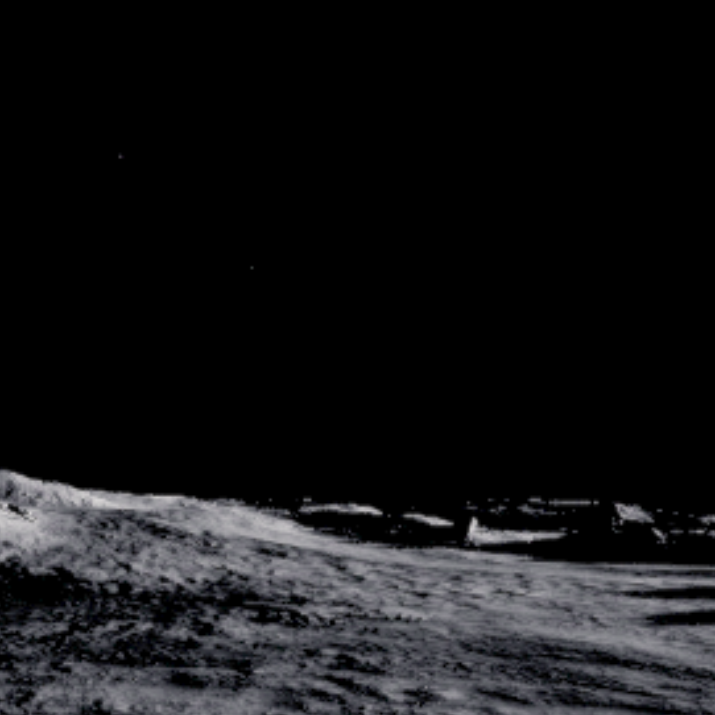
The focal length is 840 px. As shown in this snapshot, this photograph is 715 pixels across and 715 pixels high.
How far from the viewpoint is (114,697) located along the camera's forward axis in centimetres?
966

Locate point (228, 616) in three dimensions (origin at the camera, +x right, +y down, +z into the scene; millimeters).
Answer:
(-3117, 6375, 19534)

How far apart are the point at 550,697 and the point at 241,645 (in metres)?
6.16

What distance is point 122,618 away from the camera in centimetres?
1909

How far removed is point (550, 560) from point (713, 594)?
107 ft

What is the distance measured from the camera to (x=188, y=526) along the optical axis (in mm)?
52431

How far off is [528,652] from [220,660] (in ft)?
17.7

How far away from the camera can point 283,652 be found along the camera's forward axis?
13.6 meters

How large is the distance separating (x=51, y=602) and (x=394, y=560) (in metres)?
25.3

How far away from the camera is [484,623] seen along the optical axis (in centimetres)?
1872

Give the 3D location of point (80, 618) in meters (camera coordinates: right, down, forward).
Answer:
(-6.77, 6.45, 19.15)

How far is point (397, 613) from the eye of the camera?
20252mm

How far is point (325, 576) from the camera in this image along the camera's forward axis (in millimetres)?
31823

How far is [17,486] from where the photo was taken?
71.3m

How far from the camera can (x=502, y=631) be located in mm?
17431

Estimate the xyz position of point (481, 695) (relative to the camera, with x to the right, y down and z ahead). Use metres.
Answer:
(1.58, 4.35, 10.46)
